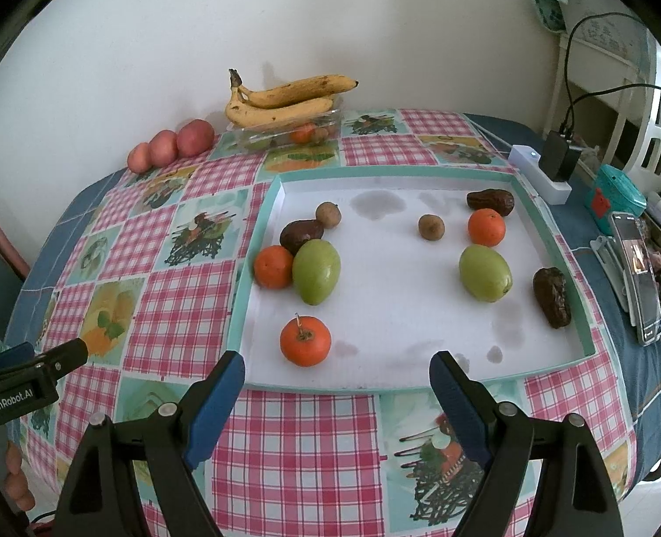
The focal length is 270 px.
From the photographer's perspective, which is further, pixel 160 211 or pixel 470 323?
pixel 160 211

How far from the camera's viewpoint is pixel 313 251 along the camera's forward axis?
0.210 meters

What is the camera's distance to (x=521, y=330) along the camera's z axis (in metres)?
0.180

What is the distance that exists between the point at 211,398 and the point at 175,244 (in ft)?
0.922

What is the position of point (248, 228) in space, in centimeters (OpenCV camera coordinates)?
(-9.2, -4.6, 29.4)

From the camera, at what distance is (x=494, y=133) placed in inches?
15.72

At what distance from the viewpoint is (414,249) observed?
24.2cm

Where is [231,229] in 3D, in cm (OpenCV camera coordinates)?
(-11.5, -4.6, 29.7)

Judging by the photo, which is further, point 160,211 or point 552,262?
point 160,211

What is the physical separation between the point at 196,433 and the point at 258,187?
0.314 m

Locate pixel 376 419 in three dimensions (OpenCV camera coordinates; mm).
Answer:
(32, 103, 161)

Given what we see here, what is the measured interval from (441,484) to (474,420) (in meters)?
0.120

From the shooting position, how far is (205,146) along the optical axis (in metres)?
0.446

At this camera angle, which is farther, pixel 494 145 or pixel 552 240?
pixel 494 145

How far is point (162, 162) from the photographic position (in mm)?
441

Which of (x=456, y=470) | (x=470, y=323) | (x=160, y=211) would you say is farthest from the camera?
(x=160, y=211)

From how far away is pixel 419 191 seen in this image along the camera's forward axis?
0.291 m

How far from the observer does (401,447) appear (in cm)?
14.6

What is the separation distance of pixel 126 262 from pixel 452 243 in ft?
1.318

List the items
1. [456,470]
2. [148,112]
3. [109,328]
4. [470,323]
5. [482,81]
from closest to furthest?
[456,470], [470,323], [109,328], [482,81], [148,112]

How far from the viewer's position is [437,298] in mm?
209

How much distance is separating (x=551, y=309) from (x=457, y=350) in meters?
0.096

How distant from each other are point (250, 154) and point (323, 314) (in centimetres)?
32.7
